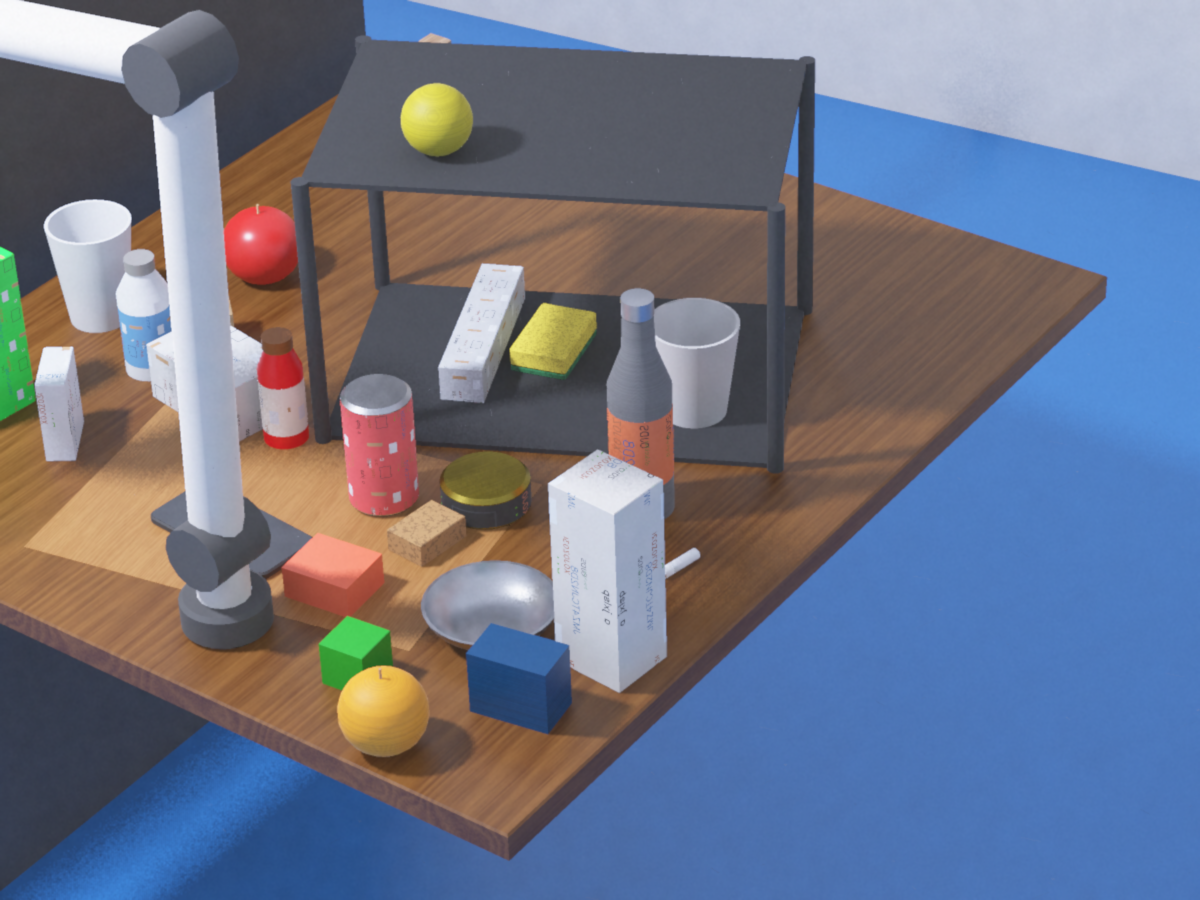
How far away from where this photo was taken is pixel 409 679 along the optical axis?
2.728 m

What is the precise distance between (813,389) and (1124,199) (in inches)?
76.09

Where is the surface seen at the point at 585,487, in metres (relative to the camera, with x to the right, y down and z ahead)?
(-0.012, 0.032, 2.731)

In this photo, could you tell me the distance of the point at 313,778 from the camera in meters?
3.927

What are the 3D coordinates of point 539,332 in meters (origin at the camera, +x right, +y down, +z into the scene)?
(-0.060, -0.117, 3.226)

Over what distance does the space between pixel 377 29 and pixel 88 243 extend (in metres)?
2.354

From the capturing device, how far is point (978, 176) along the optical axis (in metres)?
5.065

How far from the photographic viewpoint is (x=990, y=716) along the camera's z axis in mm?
3987

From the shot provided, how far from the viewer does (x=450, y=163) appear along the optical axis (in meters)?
2.993

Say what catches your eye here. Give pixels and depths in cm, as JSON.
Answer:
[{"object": "box", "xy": [609, 568], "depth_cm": 273.6}]

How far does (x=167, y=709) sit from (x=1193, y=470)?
144.1 cm

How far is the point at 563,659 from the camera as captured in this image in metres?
2.758

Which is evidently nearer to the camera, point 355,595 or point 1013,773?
point 355,595

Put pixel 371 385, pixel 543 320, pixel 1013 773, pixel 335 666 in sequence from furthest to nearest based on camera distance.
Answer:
pixel 1013 773 → pixel 543 320 → pixel 371 385 → pixel 335 666

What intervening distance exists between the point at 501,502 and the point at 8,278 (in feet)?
1.770

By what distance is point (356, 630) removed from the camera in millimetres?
2819

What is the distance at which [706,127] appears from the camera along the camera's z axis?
119.50 inches
